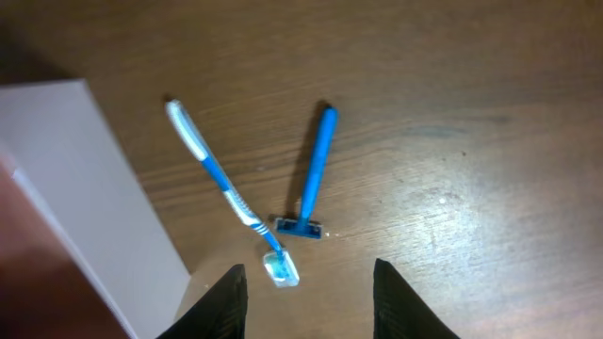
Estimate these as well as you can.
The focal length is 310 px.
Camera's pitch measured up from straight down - 20°
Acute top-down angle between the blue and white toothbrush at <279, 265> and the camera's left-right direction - 65°
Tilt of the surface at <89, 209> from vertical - 2°
